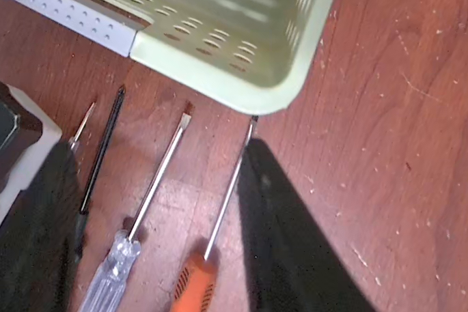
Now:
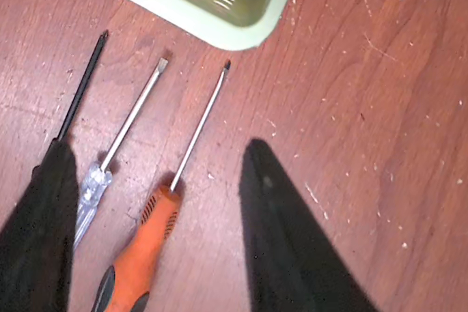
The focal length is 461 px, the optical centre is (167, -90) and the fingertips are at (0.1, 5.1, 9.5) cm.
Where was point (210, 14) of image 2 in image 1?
[233, 76]
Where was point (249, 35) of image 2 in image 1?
[277, 96]
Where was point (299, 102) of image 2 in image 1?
[337, 153]
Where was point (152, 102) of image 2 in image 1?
[178, 161]
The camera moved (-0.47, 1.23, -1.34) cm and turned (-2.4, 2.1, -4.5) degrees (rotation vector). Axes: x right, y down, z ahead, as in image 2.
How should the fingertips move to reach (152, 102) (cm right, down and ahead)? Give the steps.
In image 1: (178, 161)
Lens distortion: small, but non-square pixels can throw off triangulation
Depth by eye: about 27.3 cm
Right of the camera: about -0.9 cm
Down from the camera: about 10.7 cm
Offset = (right, down, depth) - fingertips = (-0.9, 10.7, 27.3) - (0.1, 5.1, 9.5) = (-1.0, 5.6, 17.8) cm
Between the fingers? no
